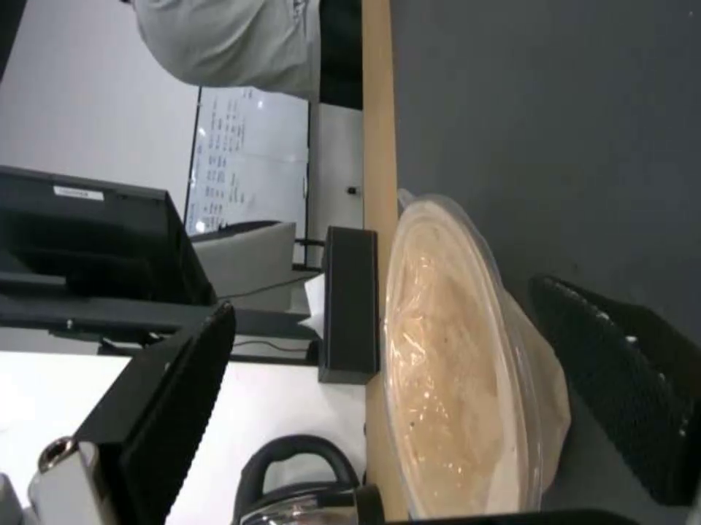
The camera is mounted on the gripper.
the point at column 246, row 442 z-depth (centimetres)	64.0
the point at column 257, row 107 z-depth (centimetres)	291.5
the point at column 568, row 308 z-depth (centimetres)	9.8
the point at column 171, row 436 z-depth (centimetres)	8.2
